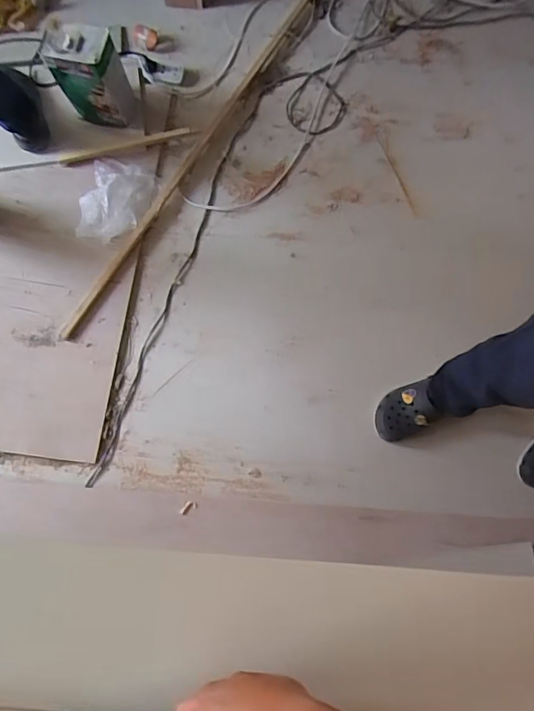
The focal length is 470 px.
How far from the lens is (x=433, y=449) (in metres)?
1.141

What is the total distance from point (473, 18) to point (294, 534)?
1571 mm

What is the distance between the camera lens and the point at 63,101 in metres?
1.379

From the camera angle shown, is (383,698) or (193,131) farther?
(193,131)

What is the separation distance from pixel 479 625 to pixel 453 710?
0.063m

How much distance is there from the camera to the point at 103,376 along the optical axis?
3.848 feet

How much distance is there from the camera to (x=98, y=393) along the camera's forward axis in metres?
1.172

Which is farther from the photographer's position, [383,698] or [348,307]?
[348,307]

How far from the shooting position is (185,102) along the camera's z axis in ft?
4.569

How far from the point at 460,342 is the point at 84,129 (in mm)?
1225

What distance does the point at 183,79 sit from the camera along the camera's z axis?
1.422 meters

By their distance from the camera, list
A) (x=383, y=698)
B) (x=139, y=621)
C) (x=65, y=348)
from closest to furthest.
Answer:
(x=383, y=698) < (x=139, y=621) < (x=65, y=348)

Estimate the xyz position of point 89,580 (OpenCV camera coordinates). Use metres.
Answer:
(-0.156, 0.199, 0.417)

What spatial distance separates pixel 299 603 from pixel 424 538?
82.9 cm

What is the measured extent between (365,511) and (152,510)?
0.499m

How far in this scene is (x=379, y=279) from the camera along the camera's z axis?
1.299m

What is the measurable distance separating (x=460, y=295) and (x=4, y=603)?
122.3cm

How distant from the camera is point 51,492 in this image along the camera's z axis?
112.2 centimetres

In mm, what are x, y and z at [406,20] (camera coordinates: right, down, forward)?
(417, -999, 1410)

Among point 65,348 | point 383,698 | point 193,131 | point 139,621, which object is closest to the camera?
point 383,698

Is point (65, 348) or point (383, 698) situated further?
point (65, 348)

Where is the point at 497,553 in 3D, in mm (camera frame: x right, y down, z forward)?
(529, 455, 1086)

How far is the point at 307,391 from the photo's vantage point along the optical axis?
3.933ft
